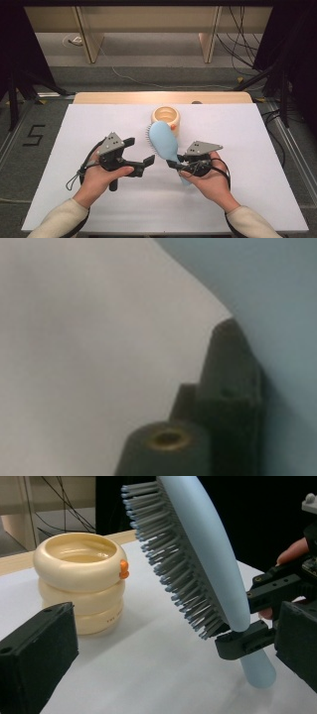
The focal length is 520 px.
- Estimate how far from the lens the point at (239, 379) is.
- ~76 mm
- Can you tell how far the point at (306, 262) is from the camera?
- ~71 mm
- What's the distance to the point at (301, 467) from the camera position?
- ~80 mm
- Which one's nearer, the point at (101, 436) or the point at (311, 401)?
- the point at (311, 401)
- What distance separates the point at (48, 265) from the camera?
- ~284 mm
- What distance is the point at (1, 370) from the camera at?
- ~245 mm
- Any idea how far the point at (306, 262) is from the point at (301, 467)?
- ~32 mm
